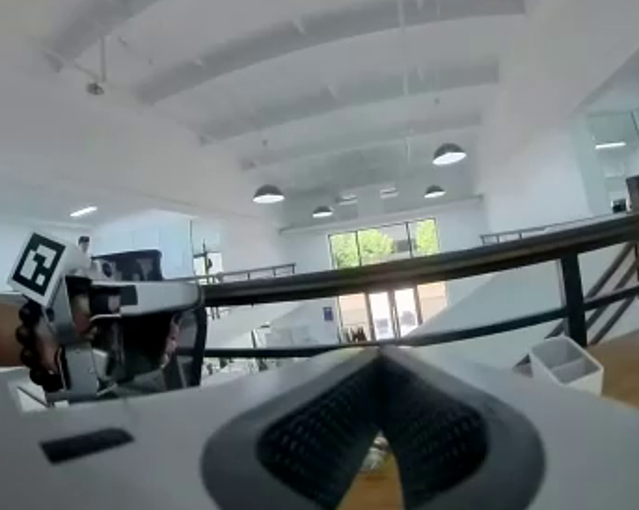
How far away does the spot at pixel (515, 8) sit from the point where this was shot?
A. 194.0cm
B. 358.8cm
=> A. 194.0cm
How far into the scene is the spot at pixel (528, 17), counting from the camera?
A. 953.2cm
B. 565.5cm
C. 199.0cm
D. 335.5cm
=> C. 199.0cm
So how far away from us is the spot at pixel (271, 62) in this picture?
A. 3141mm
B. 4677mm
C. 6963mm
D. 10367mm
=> A. 3141mm
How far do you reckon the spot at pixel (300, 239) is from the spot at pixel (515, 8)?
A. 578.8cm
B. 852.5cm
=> A. 578.8cm
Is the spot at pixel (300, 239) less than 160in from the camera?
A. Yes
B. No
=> B. No
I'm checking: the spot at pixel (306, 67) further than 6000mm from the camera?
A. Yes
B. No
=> B. No
